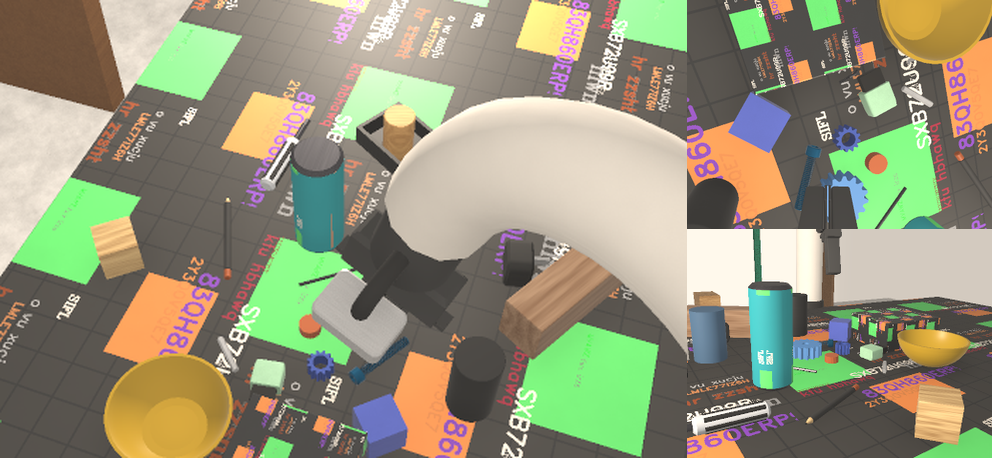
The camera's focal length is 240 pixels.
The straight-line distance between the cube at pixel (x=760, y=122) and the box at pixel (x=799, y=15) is 8.8 centimeters.
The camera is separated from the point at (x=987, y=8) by 24.3 centimeters.
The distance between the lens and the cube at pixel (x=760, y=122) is 19.3 centimeters.
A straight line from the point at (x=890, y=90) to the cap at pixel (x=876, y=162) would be 7.9 centimeters long.
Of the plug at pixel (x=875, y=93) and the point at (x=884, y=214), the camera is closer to the plug at pixel (x=875, y=93).
